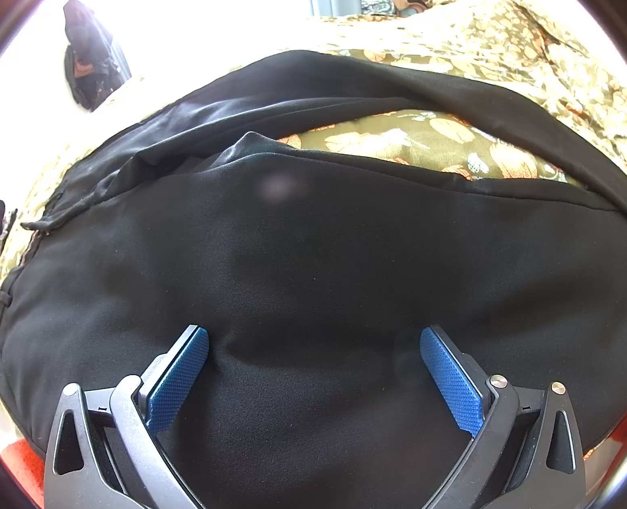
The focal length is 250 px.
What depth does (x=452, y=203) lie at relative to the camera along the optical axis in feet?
0.383

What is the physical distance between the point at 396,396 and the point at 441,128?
0.592 ft

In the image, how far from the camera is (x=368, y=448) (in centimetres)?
7.1

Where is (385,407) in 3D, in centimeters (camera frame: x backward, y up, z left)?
(-8.1, -6.0, -2.8)

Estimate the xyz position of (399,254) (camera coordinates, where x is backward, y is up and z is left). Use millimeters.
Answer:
(-107, 0, -38)

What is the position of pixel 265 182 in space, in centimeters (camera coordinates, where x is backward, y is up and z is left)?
(-11.9, 3.6, 2.4)

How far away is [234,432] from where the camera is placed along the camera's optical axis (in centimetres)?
7.6

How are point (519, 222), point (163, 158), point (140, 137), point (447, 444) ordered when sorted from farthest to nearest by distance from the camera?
1. point (140, 137)
2. point (163, 158)
3. point (519, 222)
4. point (447, 444)

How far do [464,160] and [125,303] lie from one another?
0.224m

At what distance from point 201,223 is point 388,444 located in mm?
134

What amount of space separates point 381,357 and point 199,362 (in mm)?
76

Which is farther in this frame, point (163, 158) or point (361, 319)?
point (163, 158)

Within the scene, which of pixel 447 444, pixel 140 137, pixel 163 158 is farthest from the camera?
pixel 140 137

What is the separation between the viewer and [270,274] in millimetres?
107

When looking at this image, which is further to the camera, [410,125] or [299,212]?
[410,125]

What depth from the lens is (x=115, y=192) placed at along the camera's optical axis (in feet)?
0.473

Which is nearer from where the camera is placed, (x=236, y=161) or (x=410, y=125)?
(x=236, y=161)

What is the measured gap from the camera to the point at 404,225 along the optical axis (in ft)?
0.367

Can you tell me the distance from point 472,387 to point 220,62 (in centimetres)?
69.5

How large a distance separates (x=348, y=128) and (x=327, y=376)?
0.531ft

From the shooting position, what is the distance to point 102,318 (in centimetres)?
10.1

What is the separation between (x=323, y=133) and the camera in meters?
0.166

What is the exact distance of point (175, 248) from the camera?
0.391 feet
